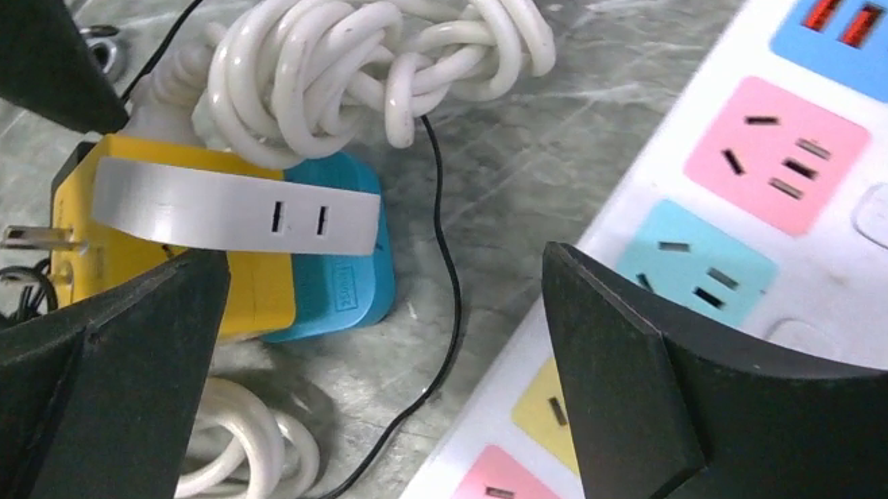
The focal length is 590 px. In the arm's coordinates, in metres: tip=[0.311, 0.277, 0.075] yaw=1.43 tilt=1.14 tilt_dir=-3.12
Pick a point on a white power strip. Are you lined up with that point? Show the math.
White power strip: at (786, 215)
Going straight down, the gripper lands at: (455, 276)
Gap right in the picture ≈ 0.097 m
Gap up in the picture ≈ 0.011 m
Picture right, in the arm's axes = (cos(yaw), sin(yaw)) = (cos(1.43), sin(1.43)) = (0.140, 0.990)
Picture up, in the arm's axes = (-sin(yaw), cos(yaw)) = (-0.990, 0.140)
Move = gap right × picture right + gap up × picture up = 0.097 × (0.140, 0.990) + 0.011 × (-0.990, 0.140) = (0.003, 0.098) m
Goal = tip + move = (0.311, 0.277) + (0.003, 0.098) = (0.314, 0.375) m
Distance to move = √(0.003² + 0.098²) = 0.098 m
Lined up (within 0.02 m)? 0.098 ≥ 0.02, so no
